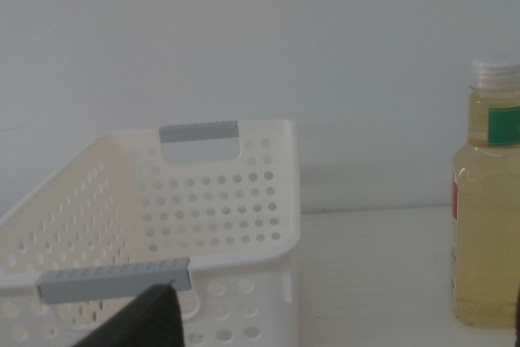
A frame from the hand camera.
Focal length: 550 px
Question: Suppose the bottle near <497, 165> gets bumped leftward in the photo. Does that move it toward the centre?
Answer: yes

Question: If the bottle near <497, 165> were pushed farther away from the gripper in the camera view, which side of the gripper would it end up on, right or left?
Answer: right

